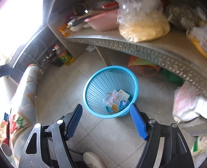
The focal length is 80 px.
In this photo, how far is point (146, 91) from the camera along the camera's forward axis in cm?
47.3

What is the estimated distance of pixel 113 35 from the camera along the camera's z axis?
0.284 meters

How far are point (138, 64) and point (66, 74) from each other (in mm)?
823

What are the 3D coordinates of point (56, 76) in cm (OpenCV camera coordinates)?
(-67.9, -10.3, 104.2)

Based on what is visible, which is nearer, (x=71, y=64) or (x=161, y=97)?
(x=161, y=97)

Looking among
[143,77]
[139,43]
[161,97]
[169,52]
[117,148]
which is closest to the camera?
[169,52]

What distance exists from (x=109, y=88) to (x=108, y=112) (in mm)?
148

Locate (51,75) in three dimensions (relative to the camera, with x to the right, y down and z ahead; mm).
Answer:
(-849, -144, 1149)

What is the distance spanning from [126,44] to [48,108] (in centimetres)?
98.1

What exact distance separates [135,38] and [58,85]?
966 millimetres

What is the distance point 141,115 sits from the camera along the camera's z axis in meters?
0.085

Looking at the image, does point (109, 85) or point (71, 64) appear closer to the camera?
point (109, 85)

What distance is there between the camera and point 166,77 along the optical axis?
1.407ft

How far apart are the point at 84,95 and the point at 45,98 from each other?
2.933 feet

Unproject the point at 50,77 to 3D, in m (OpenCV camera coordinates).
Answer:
(-0.875, -0.107, 1.138)

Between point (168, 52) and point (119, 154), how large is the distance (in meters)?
0.523

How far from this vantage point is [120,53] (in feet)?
2.466

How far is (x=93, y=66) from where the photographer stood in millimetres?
809

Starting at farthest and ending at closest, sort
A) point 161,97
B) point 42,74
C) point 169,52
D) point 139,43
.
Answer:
point 42,74
point 161,97
point 139,43
point 169,52

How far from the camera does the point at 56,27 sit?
2.150 ft

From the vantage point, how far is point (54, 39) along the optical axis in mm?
1086

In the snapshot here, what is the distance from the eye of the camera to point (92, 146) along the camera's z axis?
41.6 cm
